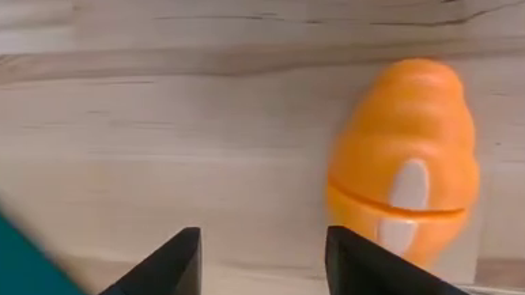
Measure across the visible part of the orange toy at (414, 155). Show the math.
True size ≈ 4.0 cm
Edge pixels: (350, 122), (478, 189)
Apparent size = √((478 - 350)² + (189 - 122)²) = 144 px
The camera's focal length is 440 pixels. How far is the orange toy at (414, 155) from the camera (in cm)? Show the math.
Distance from the camera = focal length × true size / apparent size = 440 × 4.0 / 144 = 12.2 cm
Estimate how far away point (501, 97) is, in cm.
13.4
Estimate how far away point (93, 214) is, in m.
0.194
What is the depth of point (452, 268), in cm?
15.9
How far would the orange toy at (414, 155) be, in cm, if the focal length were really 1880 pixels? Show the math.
Distance from the camera = focal length × true size / apparent size = 1880 × 4.0 / 144 = 52.2 cm
